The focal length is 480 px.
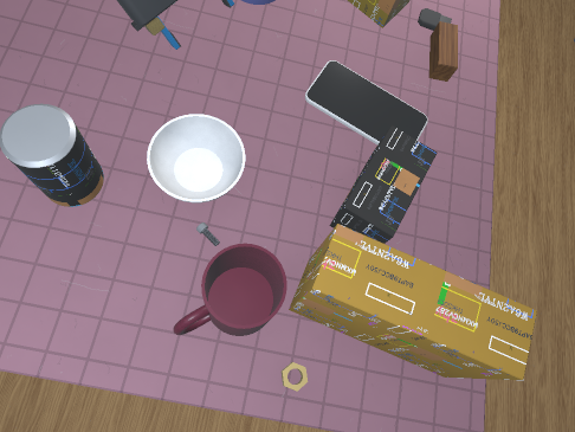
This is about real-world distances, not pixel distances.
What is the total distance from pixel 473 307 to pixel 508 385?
1251 millimetres

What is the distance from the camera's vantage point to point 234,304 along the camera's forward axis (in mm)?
540

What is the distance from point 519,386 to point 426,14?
1242 millimetres

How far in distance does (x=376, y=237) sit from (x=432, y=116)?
0.223 metres

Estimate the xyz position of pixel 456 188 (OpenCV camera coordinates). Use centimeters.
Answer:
(22.3, -3.6, 62.4)

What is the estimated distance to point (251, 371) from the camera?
0.526 meters

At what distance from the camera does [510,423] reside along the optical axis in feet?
4.701

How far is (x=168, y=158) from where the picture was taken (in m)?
0.574

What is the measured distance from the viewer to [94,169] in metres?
0.522

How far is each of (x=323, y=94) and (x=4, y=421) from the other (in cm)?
122.3

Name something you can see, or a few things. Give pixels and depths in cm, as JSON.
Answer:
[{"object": "mug", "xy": [238, 291], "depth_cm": 54.5}, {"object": "bowl", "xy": [195, 158], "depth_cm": 58.6}, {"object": "box", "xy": [414, 309], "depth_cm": 40.7}, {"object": "can", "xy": [52, 154], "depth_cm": 44.4}]

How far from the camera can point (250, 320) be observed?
1.763ft

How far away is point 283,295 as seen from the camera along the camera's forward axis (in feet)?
1.471

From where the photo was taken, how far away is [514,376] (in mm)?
403

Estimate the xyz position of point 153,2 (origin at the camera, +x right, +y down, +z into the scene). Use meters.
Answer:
(-0.137, -0.217, 0.485)
